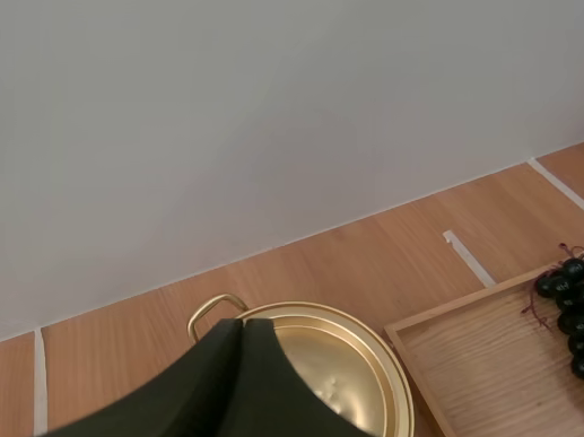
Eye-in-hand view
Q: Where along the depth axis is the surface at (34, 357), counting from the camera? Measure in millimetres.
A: 437 millimetres
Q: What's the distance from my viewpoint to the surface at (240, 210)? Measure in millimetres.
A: 449 millimetres
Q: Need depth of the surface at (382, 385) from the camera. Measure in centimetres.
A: 32.1 centimetres
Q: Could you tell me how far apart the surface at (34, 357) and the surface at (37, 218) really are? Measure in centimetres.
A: 16.1 centimetres
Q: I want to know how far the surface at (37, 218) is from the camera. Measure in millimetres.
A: 370 millimetres
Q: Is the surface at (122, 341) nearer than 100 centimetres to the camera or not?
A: Yep
